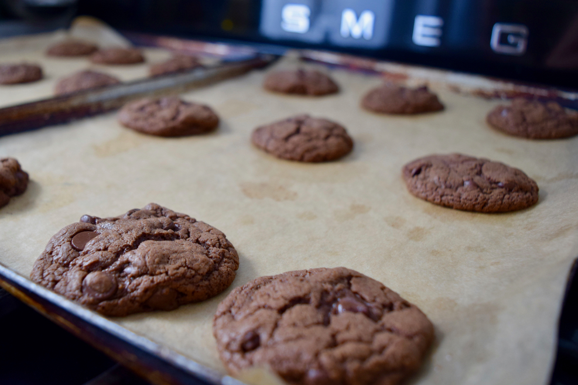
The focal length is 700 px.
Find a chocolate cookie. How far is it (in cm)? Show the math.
Location: (136, 261)
Opposite edges: (33, 267), (238, 257)
Size in the image = sqrt((238 - 33)**2 + (267 - 257)**2) = 205 px
Physical size ~ 7.3 cm
Distance from the camera = focal length * physical size / size in the image = 700 * 7.3 / 205 = 24.9 cm
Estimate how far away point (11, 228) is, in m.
0.287
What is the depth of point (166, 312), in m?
0.236
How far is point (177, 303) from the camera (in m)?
0.238
